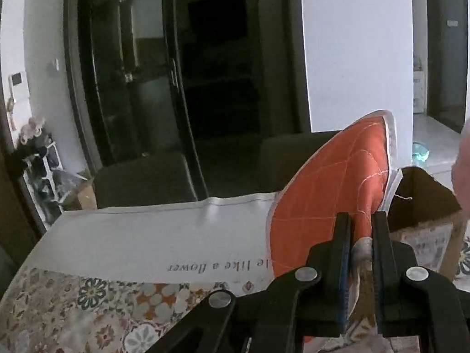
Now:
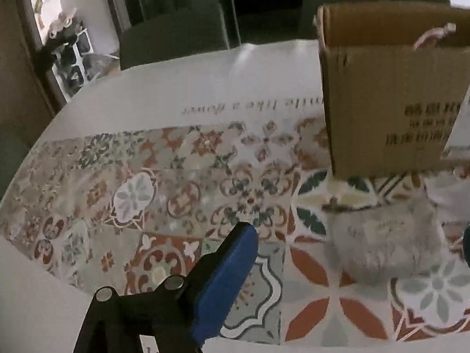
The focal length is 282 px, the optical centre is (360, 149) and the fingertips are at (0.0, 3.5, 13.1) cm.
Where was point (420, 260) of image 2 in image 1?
out of view
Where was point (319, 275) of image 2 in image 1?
out of view
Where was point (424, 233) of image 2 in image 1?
out of view
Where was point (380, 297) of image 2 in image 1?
out of view
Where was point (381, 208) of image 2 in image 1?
[347, 347]
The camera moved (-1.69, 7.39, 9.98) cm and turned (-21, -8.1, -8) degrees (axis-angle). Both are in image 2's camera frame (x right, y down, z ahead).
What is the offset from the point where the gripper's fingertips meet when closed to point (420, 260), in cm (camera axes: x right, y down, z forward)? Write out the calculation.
In image 1: out of view, so can't triangulate
Estimated depth ≈ 21.1 cm
Right of the camera ≈ 4.9 cm
Down from the camera ≈ 9.0 cm
Offset = (right, down, depth) - fingertips = (4.9, 9.0, 21.1) - (0.0, 3.5, 13.1) = (4.9, 5.5, 8.0) cm
Is that point where the fingertips would close? no
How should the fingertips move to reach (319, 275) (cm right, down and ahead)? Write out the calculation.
In image 1: out of view, so can't triangulate
Estimated depth ≈ 23.0 cm
Right of the camera ≈ -3.7 cm
Down from the camera ≈ 11.2 cm
Offset = (right, down, depth) - fingertips = (-3.7, 11.2, 23.0) - (0.0, 3.5, 13.1) = (-3.7, 7.7, 9.9) cm
Is that point where the fingertips would close? no
